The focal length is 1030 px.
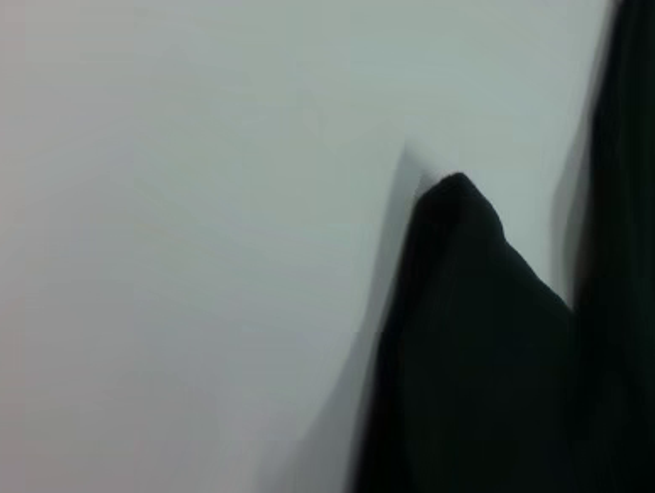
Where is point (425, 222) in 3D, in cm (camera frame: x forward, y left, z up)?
(23.8, -2.3, 0.6)

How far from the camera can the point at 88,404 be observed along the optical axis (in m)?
0.154

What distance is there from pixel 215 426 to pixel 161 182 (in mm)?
42

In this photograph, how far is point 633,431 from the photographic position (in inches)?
11.17

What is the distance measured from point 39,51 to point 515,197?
154 mm

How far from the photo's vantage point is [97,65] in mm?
169

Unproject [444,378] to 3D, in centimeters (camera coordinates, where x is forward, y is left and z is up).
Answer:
(22.4, -2.5, -2.9)

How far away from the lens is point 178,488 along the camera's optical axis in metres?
0.165

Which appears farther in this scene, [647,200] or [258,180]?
[647,200]

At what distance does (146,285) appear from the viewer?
6.61 inches

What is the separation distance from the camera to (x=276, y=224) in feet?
0.648

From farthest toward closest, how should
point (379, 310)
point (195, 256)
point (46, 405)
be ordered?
point (379, 310)
point (195, 256)
point (46, 405)

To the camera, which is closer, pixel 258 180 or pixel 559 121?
pixel 258 180

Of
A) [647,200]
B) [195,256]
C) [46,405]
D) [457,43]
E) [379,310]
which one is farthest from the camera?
[647,200]

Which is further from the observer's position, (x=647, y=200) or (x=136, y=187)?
(x=647, y=200)

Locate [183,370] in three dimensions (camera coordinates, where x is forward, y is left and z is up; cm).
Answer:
(17.0, 2.4, -2.0)

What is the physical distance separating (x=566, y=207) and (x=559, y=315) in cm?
4.8

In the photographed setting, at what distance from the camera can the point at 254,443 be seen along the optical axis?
180 mm

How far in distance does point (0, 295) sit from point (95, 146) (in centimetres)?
3.1

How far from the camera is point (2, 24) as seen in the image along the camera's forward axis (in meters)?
0.156

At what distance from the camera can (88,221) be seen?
0.161 meters

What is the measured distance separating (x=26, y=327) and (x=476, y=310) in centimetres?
11.9

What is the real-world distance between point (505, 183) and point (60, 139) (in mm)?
147
